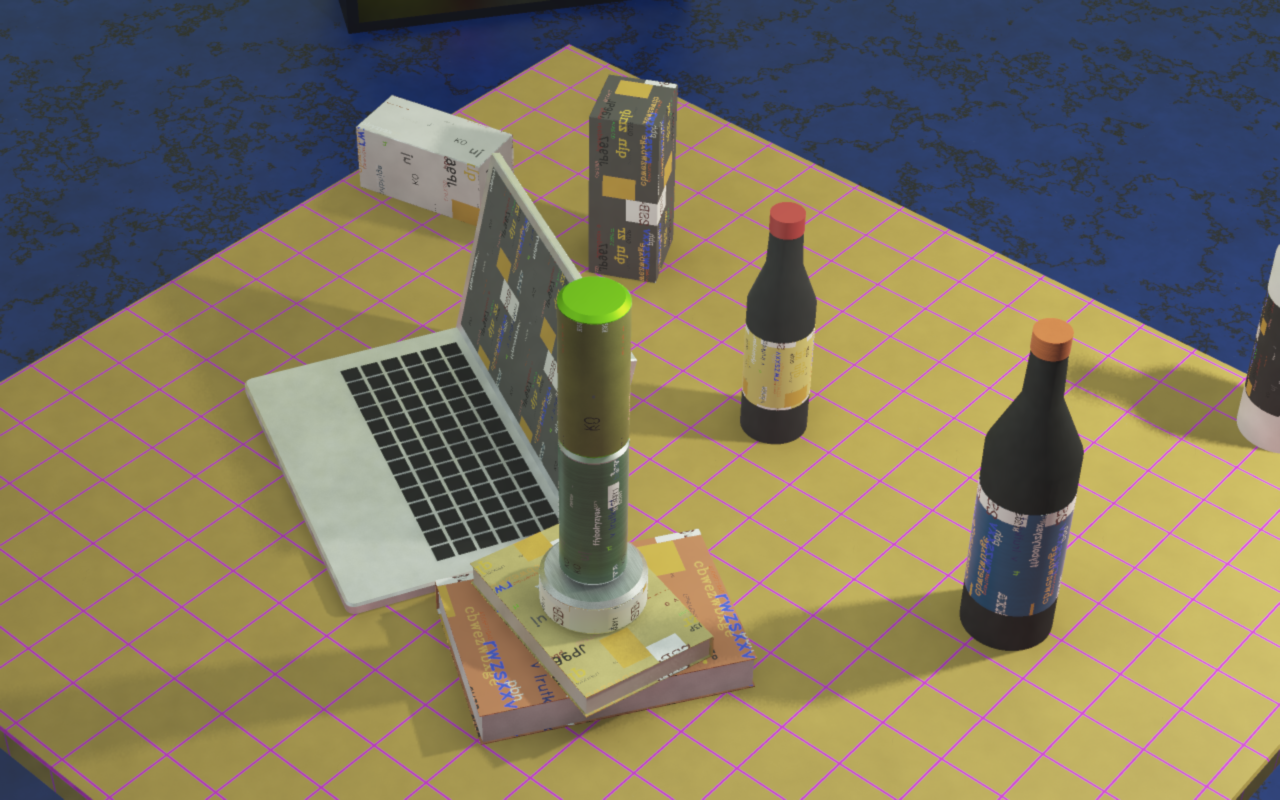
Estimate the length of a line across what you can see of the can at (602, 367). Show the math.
True size ≈ 5.2 cm
Opposite edges: (557, 367), (630, 367)
Apparent size = 630 - 557 = 73 px
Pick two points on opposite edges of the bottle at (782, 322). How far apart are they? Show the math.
True size ≈ 5.8 cm
Opposite edges: (746, 320), (814, 325)
Apparent size = sqrt((814 - 746)^2 + (325 - 320)^2) = 68 px
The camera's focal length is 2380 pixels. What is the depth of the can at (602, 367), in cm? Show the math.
Distance = focal length * true size / apparent size = 2380 * 5.2 / 73 = 169.5 cm
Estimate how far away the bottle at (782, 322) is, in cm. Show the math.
Distance = focal length * true size / apparent size = 2380 * 5.8 / 68 = 203.0 cm
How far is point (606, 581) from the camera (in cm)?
183.5
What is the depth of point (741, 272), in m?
2.293
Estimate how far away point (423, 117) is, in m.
2.355
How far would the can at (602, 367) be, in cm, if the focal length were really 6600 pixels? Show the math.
Distance = focal length * true size / apparent size = 6600 * 5.2 / 73 = 470.1 cm
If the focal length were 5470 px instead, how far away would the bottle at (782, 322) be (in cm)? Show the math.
Distance = focal length * true size / apparent size = 5470 * 5.8 / 68 = 466.6 cm
